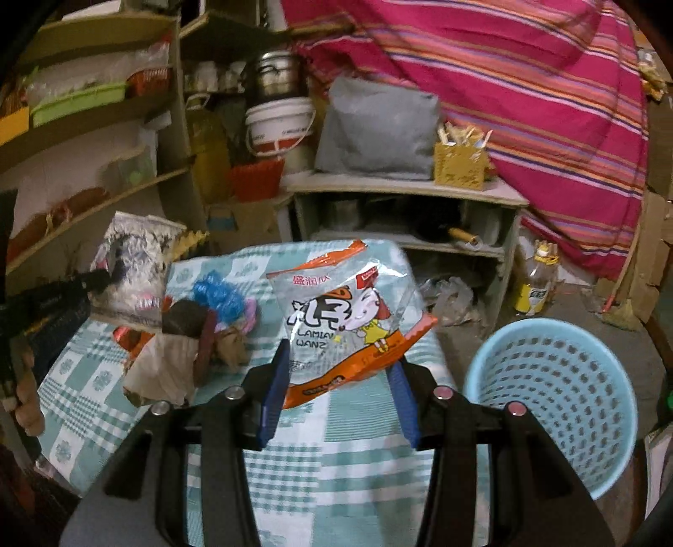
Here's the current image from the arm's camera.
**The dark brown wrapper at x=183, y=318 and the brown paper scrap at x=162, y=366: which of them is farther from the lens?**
The dark brown wrapper

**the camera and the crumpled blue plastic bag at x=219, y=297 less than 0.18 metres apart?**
No

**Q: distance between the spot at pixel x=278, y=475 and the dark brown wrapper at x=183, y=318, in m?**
Roughly 0.241 metres

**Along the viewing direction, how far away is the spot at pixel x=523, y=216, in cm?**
Roughly 93.7 centimetres

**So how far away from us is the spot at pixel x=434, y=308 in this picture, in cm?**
Roughly 96.4 centimetres

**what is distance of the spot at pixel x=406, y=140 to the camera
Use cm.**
Roughly 70.6 centimetres

